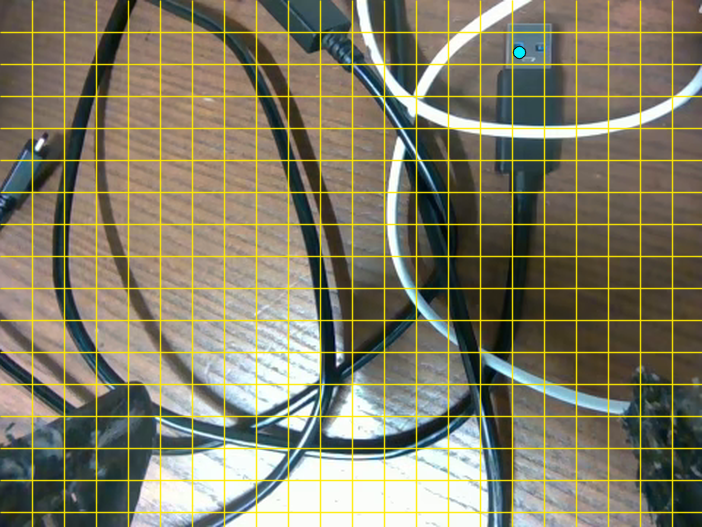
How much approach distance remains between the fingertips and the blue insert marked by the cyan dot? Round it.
About 7 centimeters.
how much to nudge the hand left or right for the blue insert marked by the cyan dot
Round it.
Right 4 centimeters.
